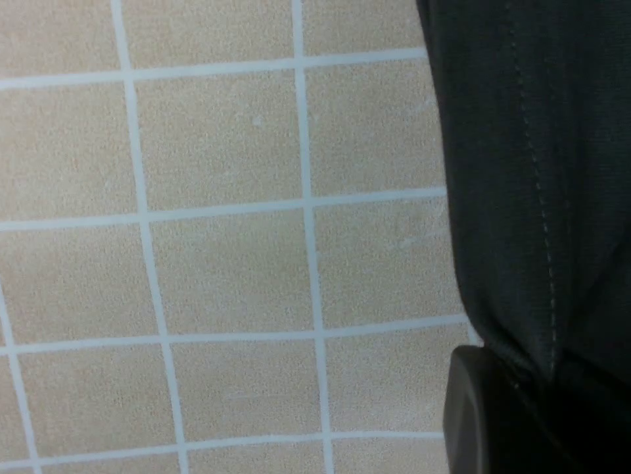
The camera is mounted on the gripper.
The camera is separated from pixel 121,199 by 173 mm.
From the lens, pixel 420,199 is about 182 mm away.
The offset in depth of pixel 371,382 relative to pixel 530,376 is 92 mm.
